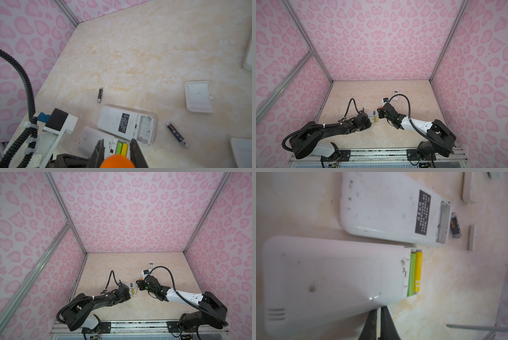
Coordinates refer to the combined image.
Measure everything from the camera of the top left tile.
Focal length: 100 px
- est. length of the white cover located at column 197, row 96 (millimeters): 55
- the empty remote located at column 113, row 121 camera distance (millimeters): 227
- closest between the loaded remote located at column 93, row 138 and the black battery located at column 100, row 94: loaded remote
